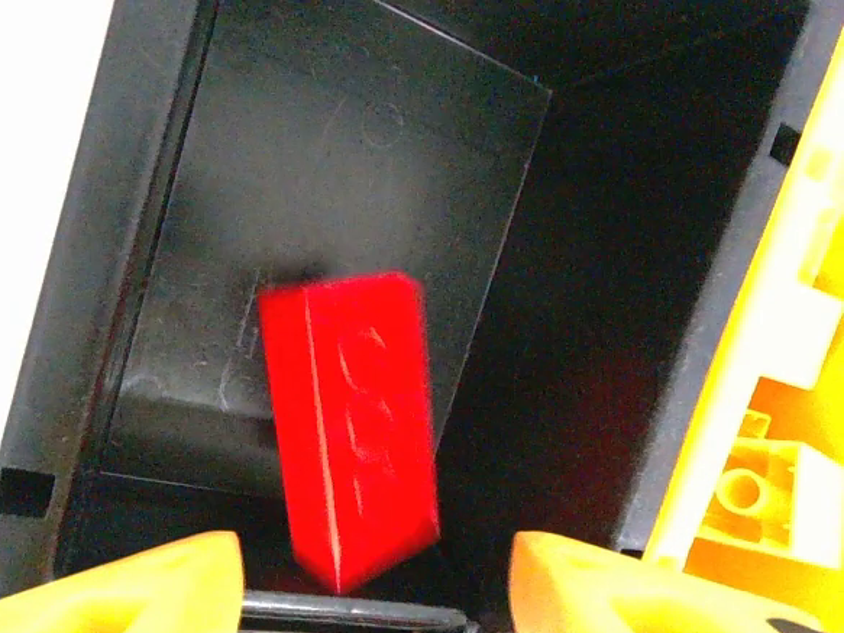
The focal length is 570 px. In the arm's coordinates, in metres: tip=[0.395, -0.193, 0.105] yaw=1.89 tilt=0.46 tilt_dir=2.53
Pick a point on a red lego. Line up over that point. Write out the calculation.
Red lego: pixel (349, 420)
Going straight down, the gripper lands at: (308, 471)
Offset right in the picture: about 0.010 m
Offset up in the picture: about 0.011 m
Picture right, in the arm's axes = (cos(yaw), sin(yaw)) = (cos(1.89), sin(1.89)) = (-0.314, 0.949)
Picture up, in the arm's axes = (-sin(yaw), cos(yaw)) = (-0.949, -0.314)
Move = offset right * picture right + offset up * picture up = 0.010 * (-0.314, 0.949) + 0.011 * (-0.949, -0.314) = (-0.014, 0.006) m
Target = tip + move = (0.395, -0.193) + (-0.014, 0.006) = (0.381, -0.187) m
Distance to move = sqrt((-0.014)^2 + 0.006^2) = 0.015 m
Already lined up (within 0.02 m)? 0.015 < 0.02, so yes
